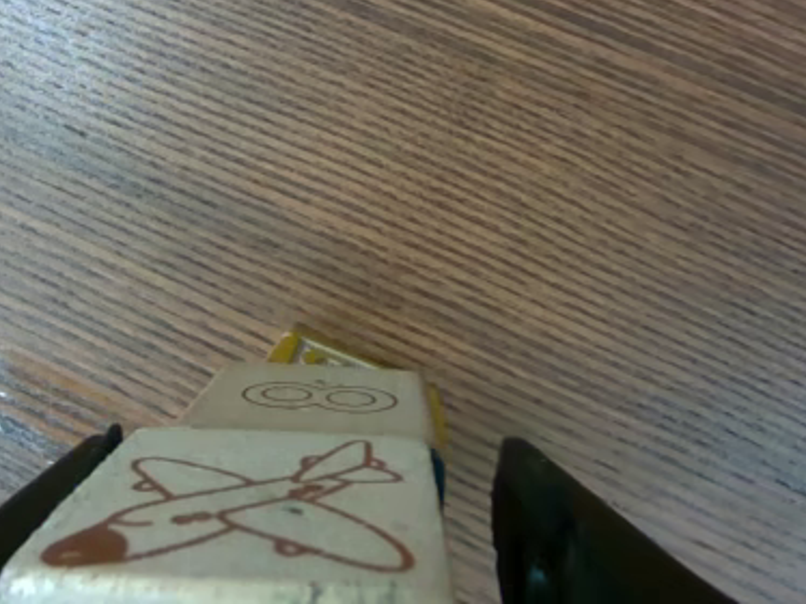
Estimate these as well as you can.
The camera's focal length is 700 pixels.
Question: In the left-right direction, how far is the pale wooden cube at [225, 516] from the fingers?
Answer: Left by 0.7 cm

